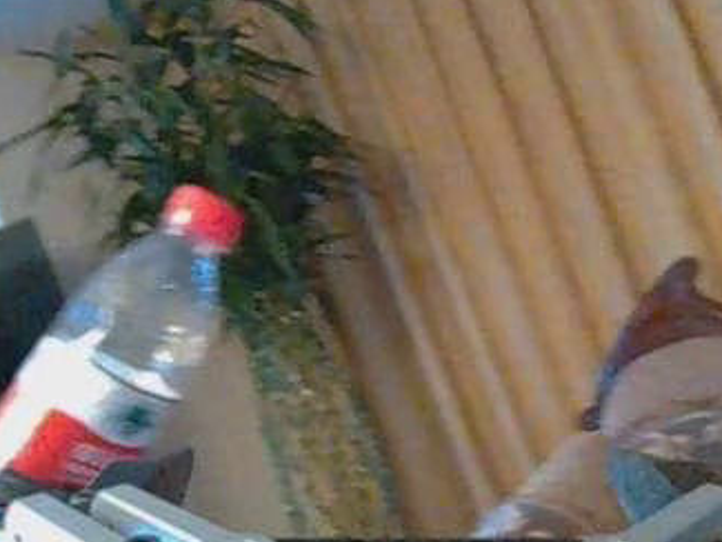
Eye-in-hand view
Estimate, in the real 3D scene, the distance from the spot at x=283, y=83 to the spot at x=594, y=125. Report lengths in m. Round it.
1.1
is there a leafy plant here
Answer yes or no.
Yes.
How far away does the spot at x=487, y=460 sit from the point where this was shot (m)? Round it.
2.8
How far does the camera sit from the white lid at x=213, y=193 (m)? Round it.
Not in view.
